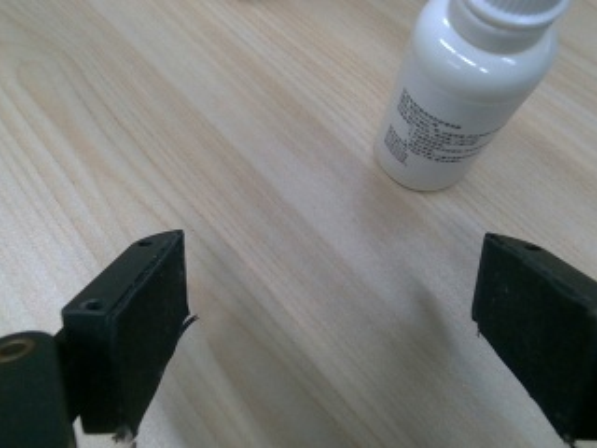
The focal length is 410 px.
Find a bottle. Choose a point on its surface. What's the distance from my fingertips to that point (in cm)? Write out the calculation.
Where the fingertips would meet: at (322, 254), depth ≈ 11.2 cm
Bottle: at (456, 92), depth ≈ 8.7 cm
Ahead = object depth - fingertip depth = 8.7 - 11.2 = -2.5 cm
Right of the fingertips ≈ 2.7 cm
Down from the fingertips ≈ -3.7 cm
Total distance = √(ahead² + right² + down²) = √((-2.5)² + 2.7² + (-3.7)²) = 5.2 cm
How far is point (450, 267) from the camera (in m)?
0.120
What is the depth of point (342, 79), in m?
0.144
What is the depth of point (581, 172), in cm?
13.2
